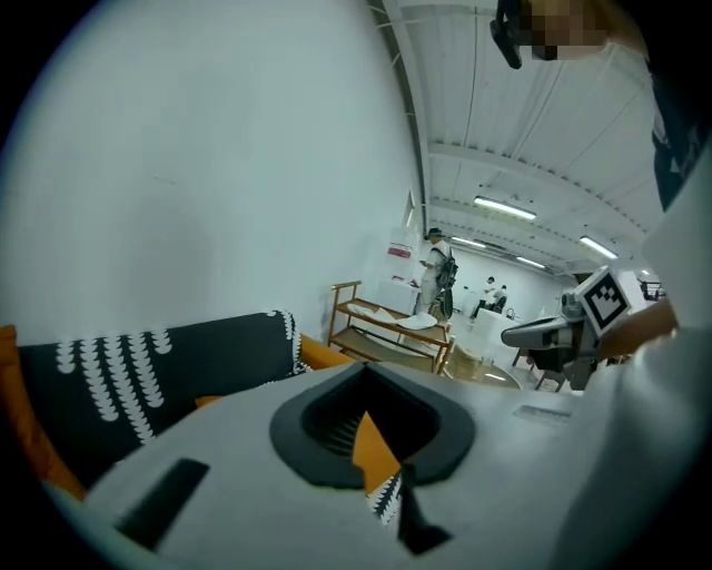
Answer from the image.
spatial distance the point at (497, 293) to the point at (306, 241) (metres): 5.487
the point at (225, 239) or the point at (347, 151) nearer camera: point at (225, 239)
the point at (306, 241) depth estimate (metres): 0.736
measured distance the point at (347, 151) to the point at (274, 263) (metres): 0.720
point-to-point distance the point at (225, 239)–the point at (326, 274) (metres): 0.595
